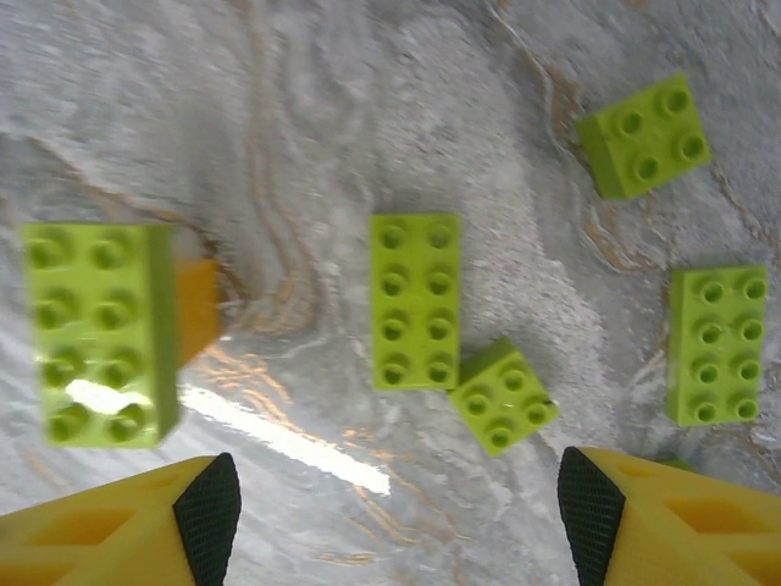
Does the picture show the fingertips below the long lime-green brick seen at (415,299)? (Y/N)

Y

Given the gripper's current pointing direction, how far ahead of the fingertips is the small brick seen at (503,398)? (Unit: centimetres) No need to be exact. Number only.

7

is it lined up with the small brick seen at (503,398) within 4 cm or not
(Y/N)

N

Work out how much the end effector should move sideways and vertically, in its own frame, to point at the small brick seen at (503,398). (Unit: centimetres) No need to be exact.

right: 4, down: 4

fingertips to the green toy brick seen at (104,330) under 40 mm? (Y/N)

N

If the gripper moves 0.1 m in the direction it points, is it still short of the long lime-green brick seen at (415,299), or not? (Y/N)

N

